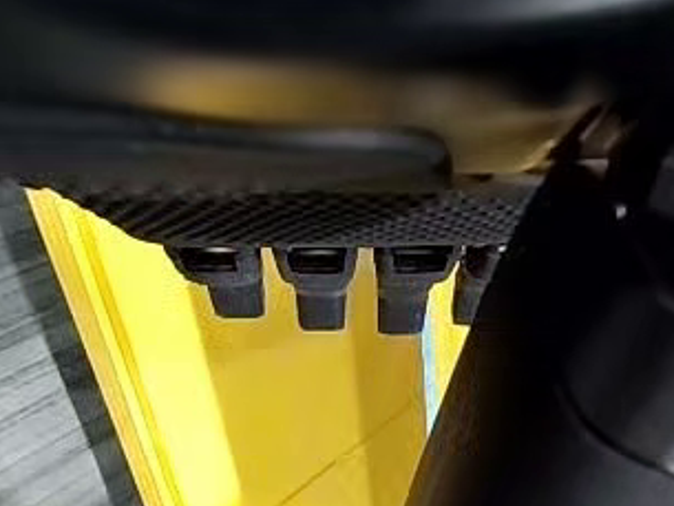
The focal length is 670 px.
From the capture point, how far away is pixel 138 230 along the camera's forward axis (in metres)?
0.10

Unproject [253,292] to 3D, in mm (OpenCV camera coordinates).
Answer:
(-19, 10, 153)

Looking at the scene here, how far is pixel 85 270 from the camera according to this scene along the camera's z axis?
1.865 feet

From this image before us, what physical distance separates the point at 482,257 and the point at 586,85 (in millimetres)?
83

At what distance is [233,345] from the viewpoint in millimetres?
675

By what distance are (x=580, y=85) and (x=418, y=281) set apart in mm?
89

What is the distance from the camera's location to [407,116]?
5.5 centimetres

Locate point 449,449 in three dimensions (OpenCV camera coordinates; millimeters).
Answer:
(12, 20, 66)

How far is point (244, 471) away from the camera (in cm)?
71.2

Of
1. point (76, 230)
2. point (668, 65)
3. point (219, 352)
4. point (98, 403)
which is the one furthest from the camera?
point (98, 403)

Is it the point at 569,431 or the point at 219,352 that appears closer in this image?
the point at 569,431

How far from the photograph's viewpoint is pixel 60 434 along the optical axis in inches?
30.87

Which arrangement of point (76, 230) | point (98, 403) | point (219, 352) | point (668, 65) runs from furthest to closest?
point (98, 403) → point (219, 352) → point (76, 230) → point (668, 65)

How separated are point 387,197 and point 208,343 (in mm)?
596

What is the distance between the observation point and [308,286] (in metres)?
0.15

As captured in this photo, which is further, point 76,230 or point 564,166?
point 76,230

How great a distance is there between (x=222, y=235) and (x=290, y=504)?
2.443 feet

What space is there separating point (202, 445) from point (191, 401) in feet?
0.18

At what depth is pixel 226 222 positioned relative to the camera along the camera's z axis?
0.10 m

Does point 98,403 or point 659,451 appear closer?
point 659,451

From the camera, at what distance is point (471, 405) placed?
63 millimetres

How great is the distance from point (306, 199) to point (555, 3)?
0.05 metres

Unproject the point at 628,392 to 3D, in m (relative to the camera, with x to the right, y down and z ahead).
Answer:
(0.023, 0.011, 0.050)
